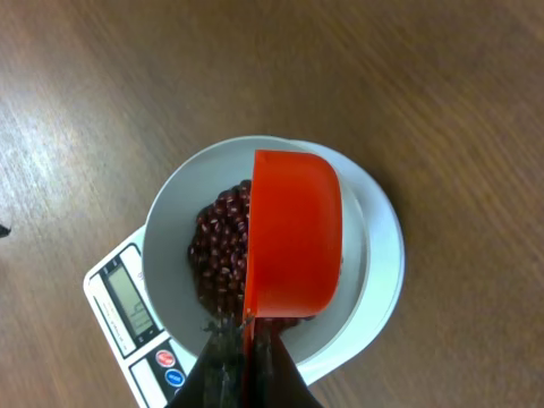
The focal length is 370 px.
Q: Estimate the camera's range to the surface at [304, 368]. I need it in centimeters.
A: 22.5 centimeters.
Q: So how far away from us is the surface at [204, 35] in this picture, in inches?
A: Looks like 12.5 inches.
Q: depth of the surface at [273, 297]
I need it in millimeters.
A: 98 millimeters, roughly.
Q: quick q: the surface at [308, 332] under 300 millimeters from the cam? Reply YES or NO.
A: YES
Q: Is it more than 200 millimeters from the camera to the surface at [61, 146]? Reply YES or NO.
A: YES
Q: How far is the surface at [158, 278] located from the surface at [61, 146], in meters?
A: Roughly 0.204 meters in a straight line.
